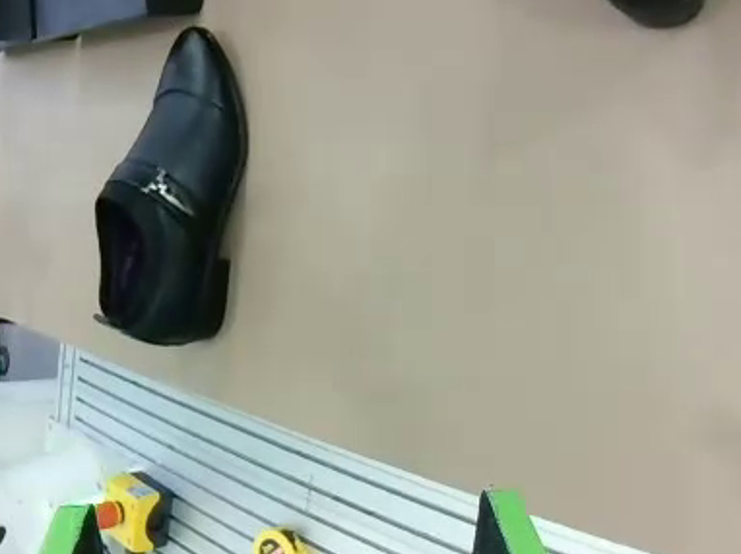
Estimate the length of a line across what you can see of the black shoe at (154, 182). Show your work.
Actual span ~ 10.0 cm
Opposite edges: (111, 176), (234, 193)
Span in the image = sqrt((234 - 111)**2 + (193 - 176)**2) = 124 px
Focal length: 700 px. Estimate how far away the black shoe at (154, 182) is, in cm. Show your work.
Distance from the camera = focal length * actual span / span in the image = 700 * 10.0 / 124 = 56.5 cm
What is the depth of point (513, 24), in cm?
40.7
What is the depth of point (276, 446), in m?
0.742
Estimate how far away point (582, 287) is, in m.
0.382
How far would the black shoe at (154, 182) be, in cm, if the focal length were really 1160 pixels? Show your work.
Distance from the camera = focal length * actual span / span in the image = 1160 * 10.0 / 124 = 93.5 cm
